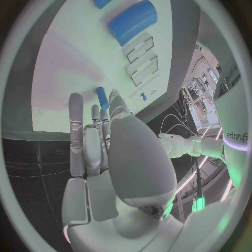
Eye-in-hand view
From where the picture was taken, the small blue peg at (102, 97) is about 5.1 in away.
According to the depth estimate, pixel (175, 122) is 24.2 in from the camera.
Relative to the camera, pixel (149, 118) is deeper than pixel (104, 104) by 17.7 in.
